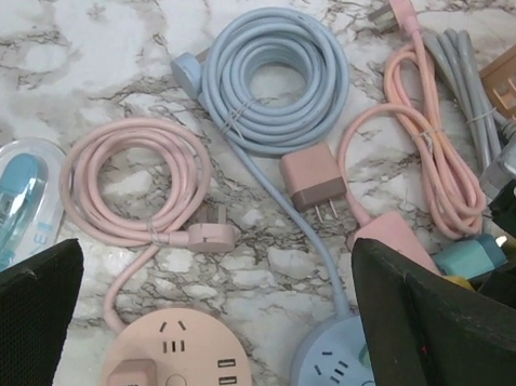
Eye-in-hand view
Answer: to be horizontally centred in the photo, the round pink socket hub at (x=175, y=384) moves right.
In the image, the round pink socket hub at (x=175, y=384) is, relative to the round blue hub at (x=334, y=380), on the left.
